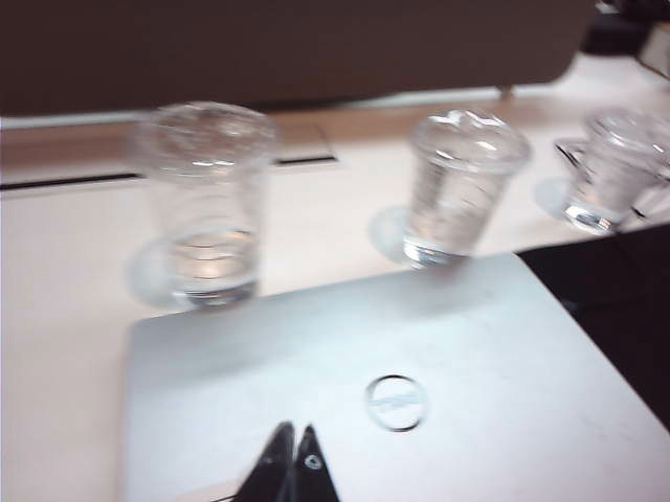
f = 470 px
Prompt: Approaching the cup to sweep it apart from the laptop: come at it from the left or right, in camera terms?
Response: Right.

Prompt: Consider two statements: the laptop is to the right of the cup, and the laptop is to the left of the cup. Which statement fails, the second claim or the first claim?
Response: The second claim.

